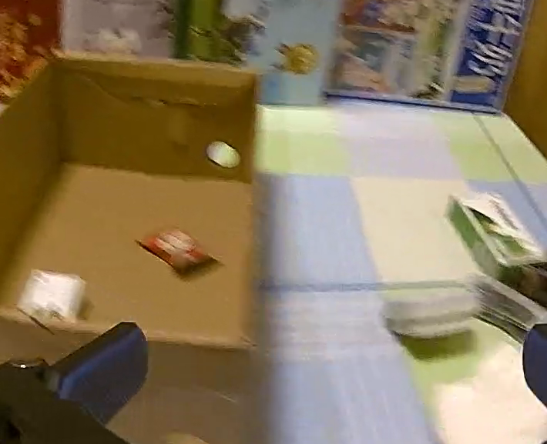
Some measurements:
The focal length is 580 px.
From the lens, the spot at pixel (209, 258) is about 19.9 inches away.
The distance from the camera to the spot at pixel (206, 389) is 11.4 inches.
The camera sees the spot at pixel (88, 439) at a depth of 2.9 inches.
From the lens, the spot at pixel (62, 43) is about 26.2 inches away.
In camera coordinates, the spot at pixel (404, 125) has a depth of 30.0 inches.
